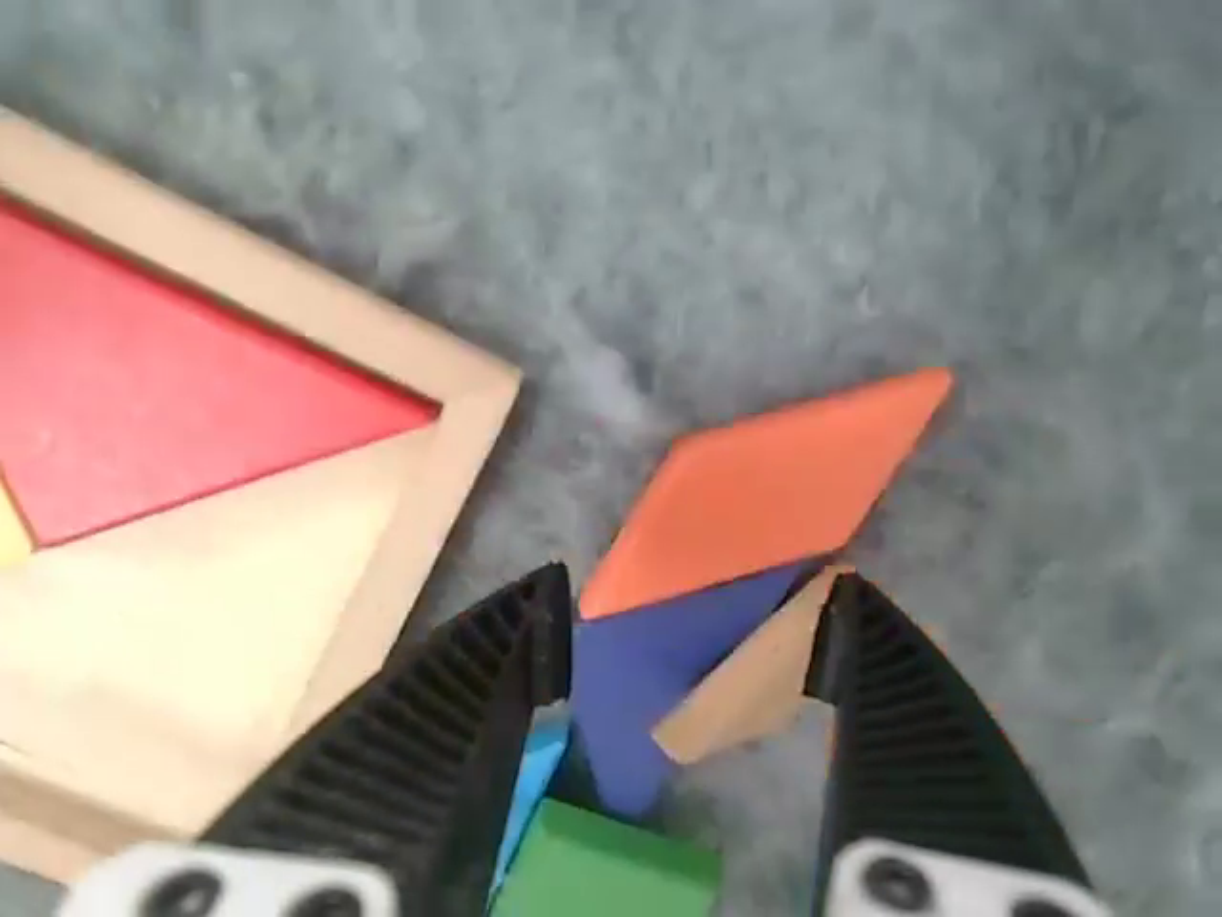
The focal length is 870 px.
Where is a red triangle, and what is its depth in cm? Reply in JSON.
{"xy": [146, 400], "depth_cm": 13.9}
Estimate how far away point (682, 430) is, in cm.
15.4
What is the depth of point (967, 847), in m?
0.079
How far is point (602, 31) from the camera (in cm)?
13.9
